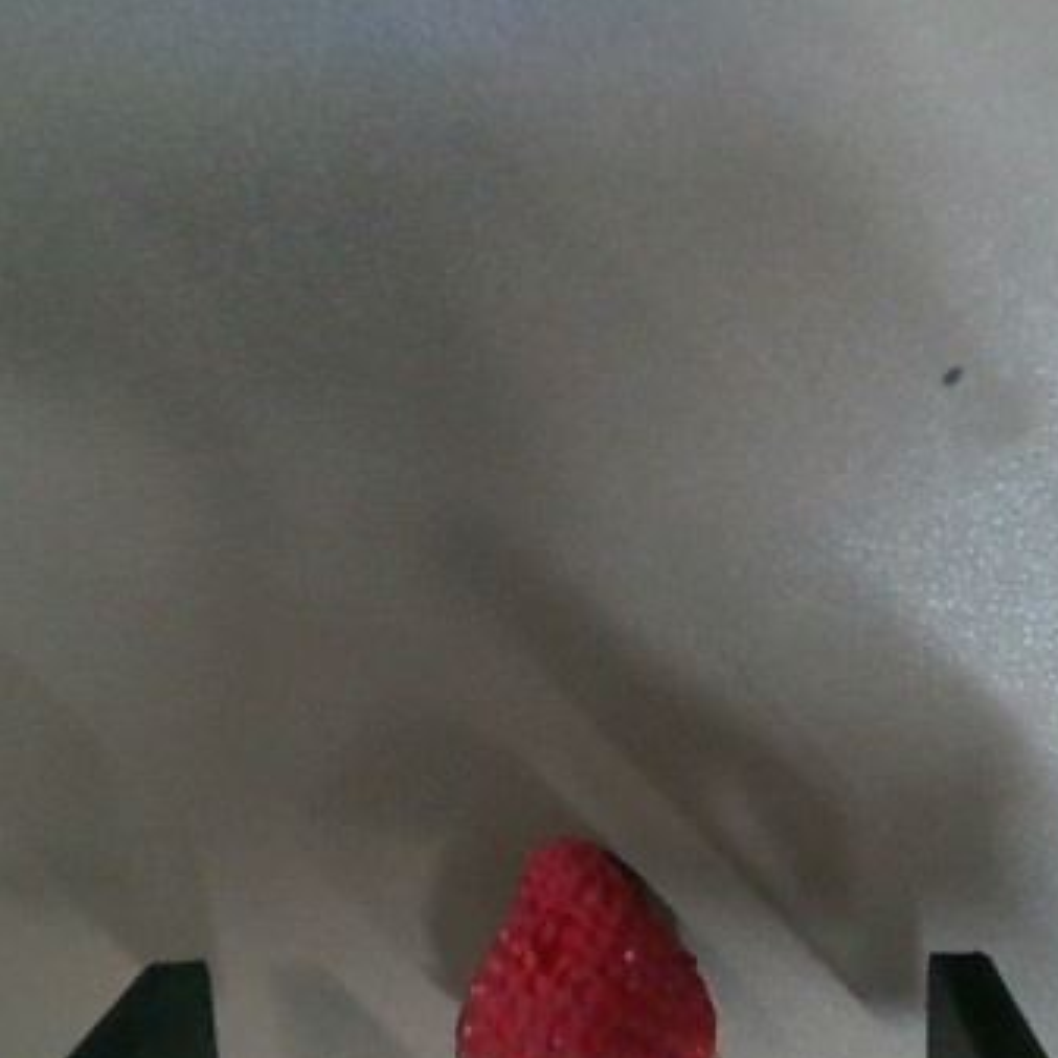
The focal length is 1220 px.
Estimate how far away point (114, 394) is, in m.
0.146
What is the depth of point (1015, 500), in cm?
14.3
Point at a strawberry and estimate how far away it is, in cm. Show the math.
Pixel: (588, 1018)
Edges: (459, 1014), (702, 985)
Size in the image = √((702 - 459)² + (1014 - 985)²) = 245 px
Physical size ≈ 2.9 cm
Depth = focal length · physical size / size in the image = 1220 · 2.9 / 245 = 14.4 cm
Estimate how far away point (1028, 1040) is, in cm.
12.7
